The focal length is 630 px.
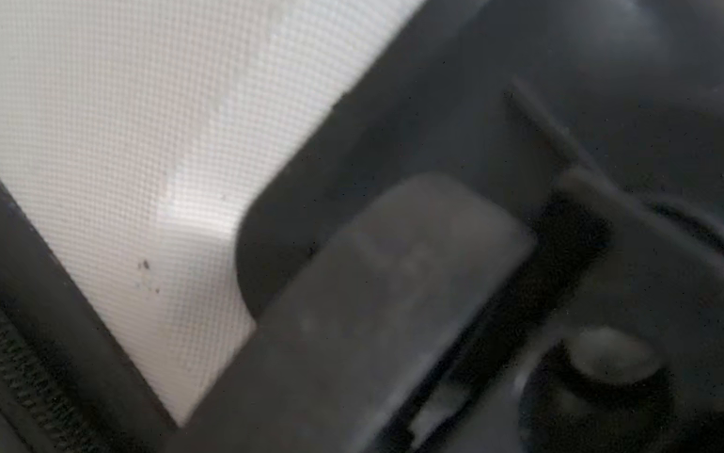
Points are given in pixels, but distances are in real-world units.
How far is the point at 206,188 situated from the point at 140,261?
0.015 m

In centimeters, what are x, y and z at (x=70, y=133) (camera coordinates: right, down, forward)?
(-4.4, -1.3, 9.0)

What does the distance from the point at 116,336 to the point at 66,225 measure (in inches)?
0.70

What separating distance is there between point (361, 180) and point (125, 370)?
45mm

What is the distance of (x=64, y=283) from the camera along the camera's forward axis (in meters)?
0.092

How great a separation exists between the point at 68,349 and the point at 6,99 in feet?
0.126

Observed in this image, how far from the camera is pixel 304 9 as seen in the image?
0.269ft

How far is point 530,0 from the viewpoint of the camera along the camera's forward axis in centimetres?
8.6

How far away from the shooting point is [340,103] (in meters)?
0.084

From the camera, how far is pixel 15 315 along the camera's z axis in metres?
0.091

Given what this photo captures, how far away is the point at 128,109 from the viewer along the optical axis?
8.7 cm

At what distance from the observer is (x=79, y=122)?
0.295 feet

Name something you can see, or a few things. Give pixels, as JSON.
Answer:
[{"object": "black wheels", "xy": [283, 440]}]

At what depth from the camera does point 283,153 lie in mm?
85

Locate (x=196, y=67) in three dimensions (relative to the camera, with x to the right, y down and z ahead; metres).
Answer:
(-0.022, -0.019, 0.084)
